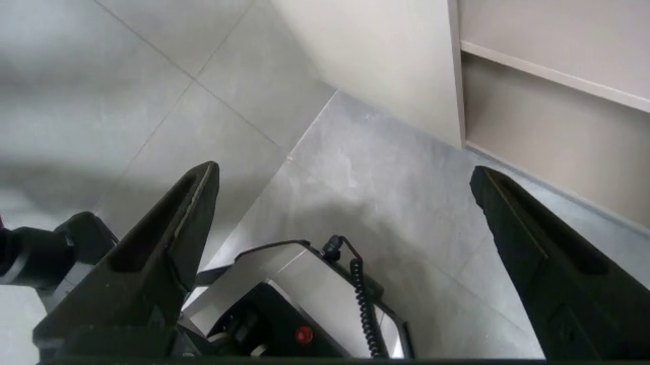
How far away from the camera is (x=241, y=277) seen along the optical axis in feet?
2.17

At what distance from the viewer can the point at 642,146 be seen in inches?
22.57

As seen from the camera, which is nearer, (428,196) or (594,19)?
(594,19)

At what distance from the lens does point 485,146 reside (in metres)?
0.68

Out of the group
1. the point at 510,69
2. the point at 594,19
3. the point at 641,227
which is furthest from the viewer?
the point at 510,69

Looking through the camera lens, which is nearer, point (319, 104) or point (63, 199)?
point (63, 199)

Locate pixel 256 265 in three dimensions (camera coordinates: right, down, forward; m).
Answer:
(-0.130, 0.166, 0.653)

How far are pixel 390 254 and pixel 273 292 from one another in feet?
1.02

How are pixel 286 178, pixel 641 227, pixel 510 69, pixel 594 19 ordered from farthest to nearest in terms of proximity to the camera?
pixel 286 178, pixel 510 69, pixel 641 227, pixel 594 19

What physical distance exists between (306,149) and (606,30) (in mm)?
719

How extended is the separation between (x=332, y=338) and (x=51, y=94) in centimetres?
60.6

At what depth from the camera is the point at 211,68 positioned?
699 millimetres

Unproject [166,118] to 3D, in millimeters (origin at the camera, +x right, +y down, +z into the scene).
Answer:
(-323, -130, 687)

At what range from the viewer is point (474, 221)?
745 mm

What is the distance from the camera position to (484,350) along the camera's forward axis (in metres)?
0.66

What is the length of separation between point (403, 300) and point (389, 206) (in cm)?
22.4

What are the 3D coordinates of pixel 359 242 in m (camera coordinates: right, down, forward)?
(0.091, 0.156, 0.836)

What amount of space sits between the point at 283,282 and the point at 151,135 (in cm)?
40.4

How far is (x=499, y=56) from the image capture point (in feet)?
1.34

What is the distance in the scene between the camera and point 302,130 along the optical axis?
98.8 centimetres

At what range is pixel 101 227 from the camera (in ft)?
1.78

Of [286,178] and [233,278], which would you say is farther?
[286,178]

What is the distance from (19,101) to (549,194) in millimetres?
988
